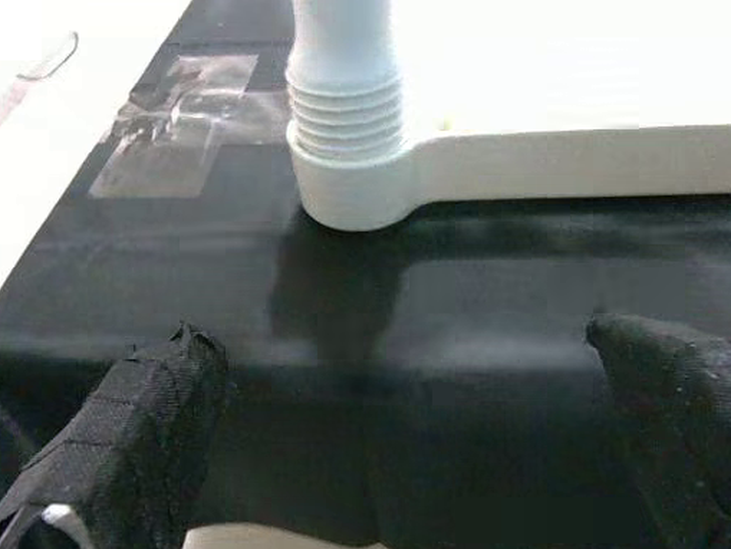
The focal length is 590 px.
So is the spot at pixel x=366, y=193 further from the camera than 30 cm, would you say? (yes/no)
no

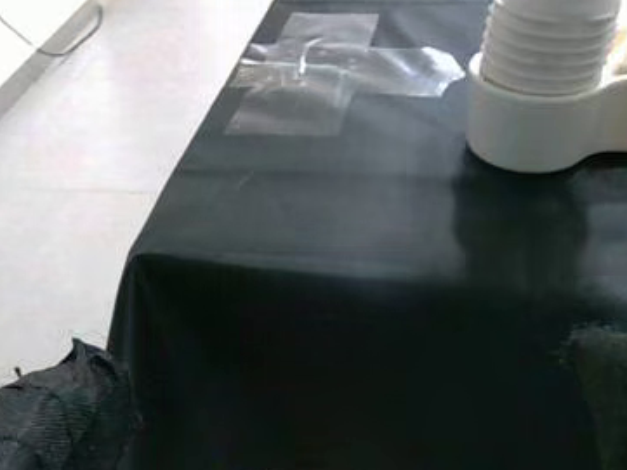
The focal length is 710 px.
So is the spot at pixel x=205, y=207 further from the camera than 10 cm, would you say? (yes/no)
yes

